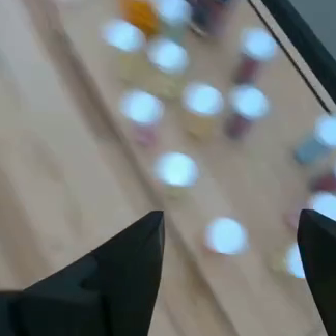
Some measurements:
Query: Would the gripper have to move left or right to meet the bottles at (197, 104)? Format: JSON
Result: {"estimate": "left"}
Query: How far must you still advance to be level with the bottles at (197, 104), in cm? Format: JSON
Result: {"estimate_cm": 16.8}
